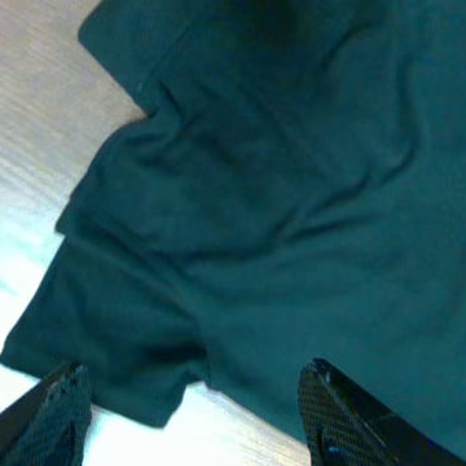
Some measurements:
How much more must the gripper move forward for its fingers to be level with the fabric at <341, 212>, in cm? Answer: 25.6
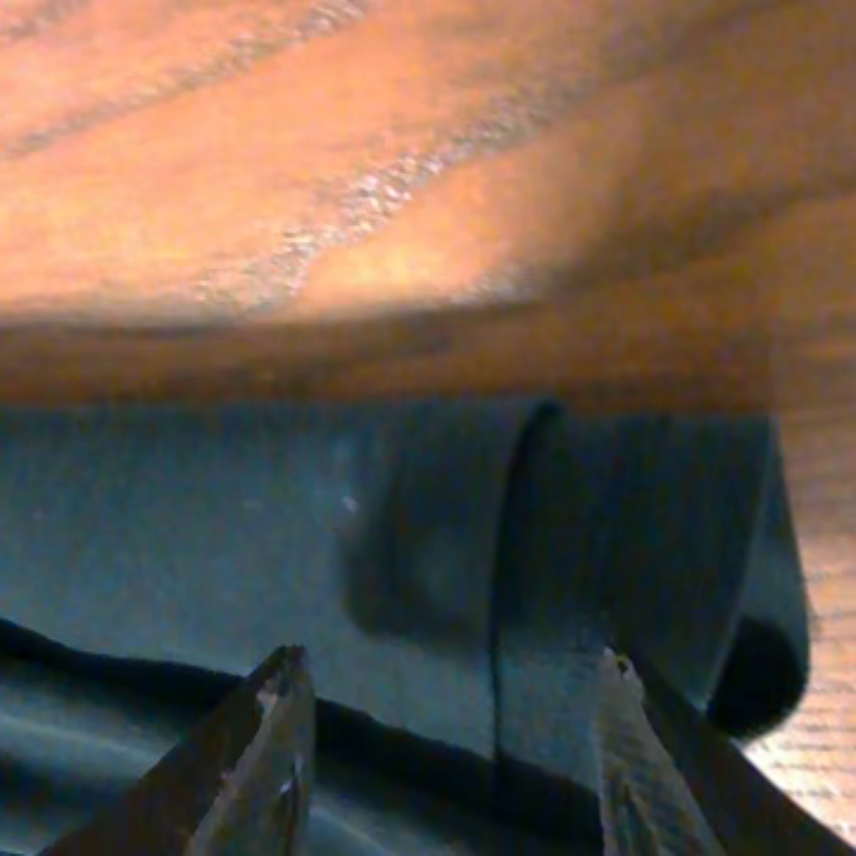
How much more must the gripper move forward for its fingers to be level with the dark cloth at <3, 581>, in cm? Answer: 4.8
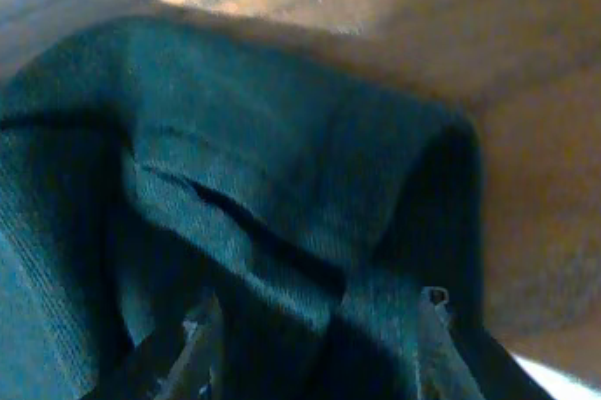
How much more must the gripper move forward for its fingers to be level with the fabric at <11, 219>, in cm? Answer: 1.2
